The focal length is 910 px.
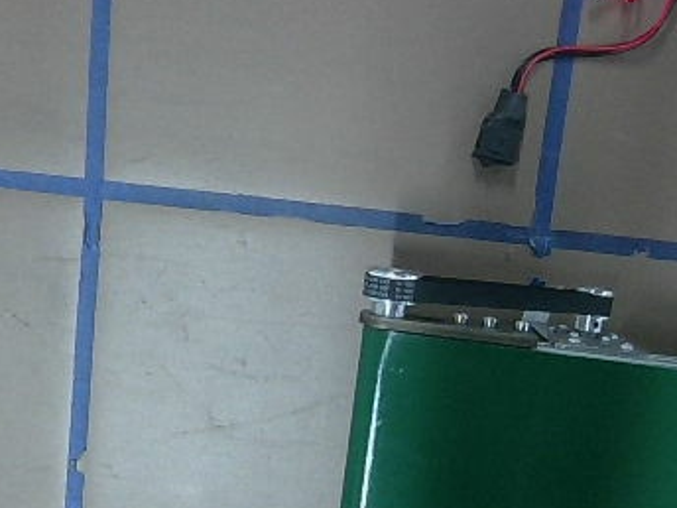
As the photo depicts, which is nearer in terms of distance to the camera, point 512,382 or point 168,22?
point 512,382

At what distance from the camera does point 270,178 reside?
1.601ft

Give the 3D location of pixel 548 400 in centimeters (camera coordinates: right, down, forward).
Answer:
(9.7, 6.8, 41.9)

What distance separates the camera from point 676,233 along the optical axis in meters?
0.484

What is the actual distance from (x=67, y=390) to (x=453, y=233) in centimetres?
22.9

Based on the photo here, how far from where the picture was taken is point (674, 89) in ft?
1.565

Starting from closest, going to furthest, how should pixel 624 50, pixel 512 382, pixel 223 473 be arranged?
1. pixel 512 382
2. pixel 624 50
3. pixel 223 473

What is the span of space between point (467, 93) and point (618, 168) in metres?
0.088

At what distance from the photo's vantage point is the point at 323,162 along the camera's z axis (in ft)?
1.595

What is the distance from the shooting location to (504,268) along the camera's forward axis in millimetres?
488

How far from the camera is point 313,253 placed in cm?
49.1

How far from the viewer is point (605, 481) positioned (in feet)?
1.382

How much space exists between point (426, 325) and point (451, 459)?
0.065m

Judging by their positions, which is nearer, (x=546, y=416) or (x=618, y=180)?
(x=546, y=416)

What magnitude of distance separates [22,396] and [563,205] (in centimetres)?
31.3

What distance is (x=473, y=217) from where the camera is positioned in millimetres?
486

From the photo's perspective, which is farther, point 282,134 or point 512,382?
point 282,134

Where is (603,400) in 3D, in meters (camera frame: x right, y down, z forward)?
(0.122, 0.068, 0.419)

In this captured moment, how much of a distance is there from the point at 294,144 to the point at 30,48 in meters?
0.147

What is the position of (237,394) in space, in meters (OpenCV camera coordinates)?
(-0.056, 0.078, 0.499)

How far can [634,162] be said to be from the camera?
481 millimetres

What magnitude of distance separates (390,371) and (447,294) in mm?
45

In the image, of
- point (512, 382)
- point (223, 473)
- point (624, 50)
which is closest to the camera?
point (512, 382)
